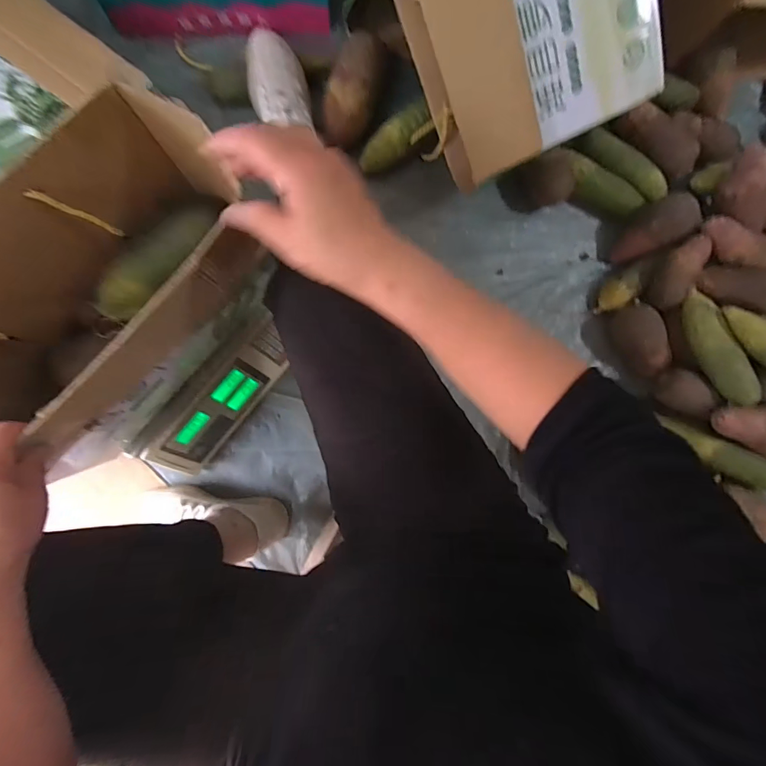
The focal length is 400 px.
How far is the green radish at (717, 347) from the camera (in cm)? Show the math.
Opposite edges: (689, 292), (753, 406)
Physical size ≈ 21.6 cm
Size in the image = sqrt((753 - 689)^2 + (406 - 292)^2) = 131 px
Distance from the camera = focal length * physical size / size in the image = 400 * 21.6 / 131 = 66.0 cm
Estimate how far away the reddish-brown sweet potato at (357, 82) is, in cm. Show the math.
Opposite edges: (367, 32), (338, 147)
Physical size ≈ 18.8 cm
Size in the image = sqrt((367 - 338)^2 + (147 - 32)^2) = 119 px
Distance from the camera = focal length * physical size / size in the image = 400 * 18.8 / 119 = 63.2 cm
